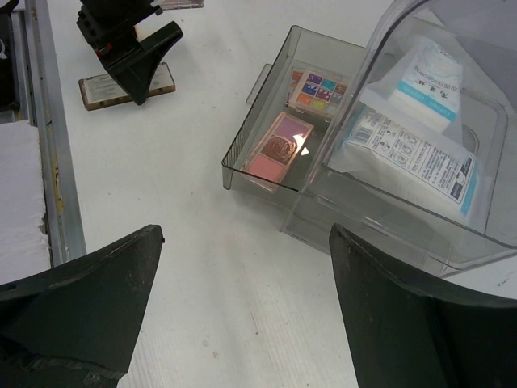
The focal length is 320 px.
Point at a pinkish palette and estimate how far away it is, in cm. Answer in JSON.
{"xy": [270, 161], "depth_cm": 36.1}
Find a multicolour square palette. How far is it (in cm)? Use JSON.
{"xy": [318, 93], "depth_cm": 40.0}
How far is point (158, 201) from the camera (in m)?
0.397
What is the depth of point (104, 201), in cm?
39.0
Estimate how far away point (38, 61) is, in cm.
48.7
